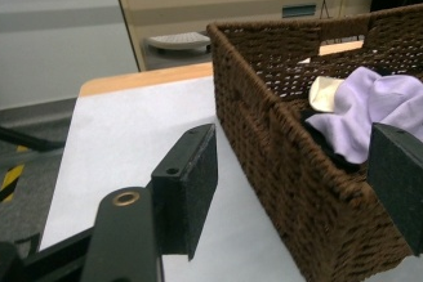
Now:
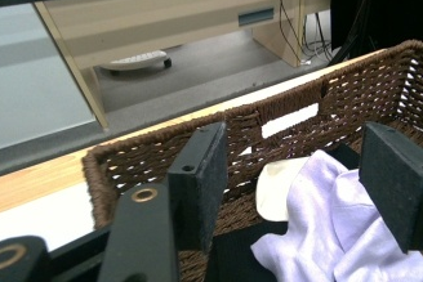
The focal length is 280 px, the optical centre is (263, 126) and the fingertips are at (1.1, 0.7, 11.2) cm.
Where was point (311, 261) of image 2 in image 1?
[353, 120]
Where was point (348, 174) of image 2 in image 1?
[383, 79]
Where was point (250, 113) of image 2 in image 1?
[315, 27]
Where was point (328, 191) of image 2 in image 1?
[366, 93]
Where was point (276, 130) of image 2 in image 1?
[329, 52]
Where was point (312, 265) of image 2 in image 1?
[354, 123]
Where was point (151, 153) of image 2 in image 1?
[244, 39]
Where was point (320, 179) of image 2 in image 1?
[361, 85]
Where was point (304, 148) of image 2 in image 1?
[349, 71]
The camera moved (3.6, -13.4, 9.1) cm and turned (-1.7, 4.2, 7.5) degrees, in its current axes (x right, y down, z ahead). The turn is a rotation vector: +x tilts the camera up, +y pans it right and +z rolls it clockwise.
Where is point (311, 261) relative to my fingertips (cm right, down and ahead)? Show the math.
Same point in image 1: (353, 120)
Lens distortion: small
Without the rotation = (353, 120) rotated by (1.7, -4.2, -7.5) degrees = (329, 102)
Shift in y = 102 - 261 = -159 px
Pixels from centre = 102 - 126 = -24 px
Depth = (focal length * move down - pixels from centre * move ahead) / shift = (280 * (-13.4) - (-24) * 9.1) / (-159) = (-3752 - (-218.4)) / (-159) = -3533.6 / (-159) = 22.2 cm
Right of the camera = (x - centre x) * depth / focal length = (311 - 263) * 22.2 / 280 = 3.8 cm
Down from the camera = (y - centre y) * depth / focal length = (261 - 126) * 22.2 / 280 = 10.7 cm
From the fingertips = (right, down, depth) - fingertips = (3.8, 10.7, 22.2) - (1.1, 0.7, 11.2) = (2.7, 10.0, 11.0) cm
Between the fingers? no
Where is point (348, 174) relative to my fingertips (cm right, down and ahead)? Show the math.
Same point in image 1: (383, 79)
Lens distortion: small
Without the rotation = (383, 79) rotated by (1.7, -4.2, -7.5) degrees = (353, 58)
Shift in y = 58 - 174 = -116 px
Pixels from centre = 58 - 126 = -68 px
Depth = (focal length * move down - pixels from centre * move ahead) / shift = (280 * (-13.4) - (-68) * 9.1) / (-116) = (-3752 - (-618.8)) / (-116) = -3133.2 / (-116) = 27.0 cm
Right of the camera = (x - centre x) * depth / focal length = (348 - 263) * 27.0 / 280 = 8.2 cm
Down from the camera = (y - centre y) * depth / focal length = (174 - 126) * 27.0 / 280 = 4.6 cm
From the fingertips = (right, down, depth) - fingertips = (8.2, 4.6, 27.0) - (1.1, 0.7, 11.2) = (7.1, 3.9, 15.8) cm
Between the fingers? no
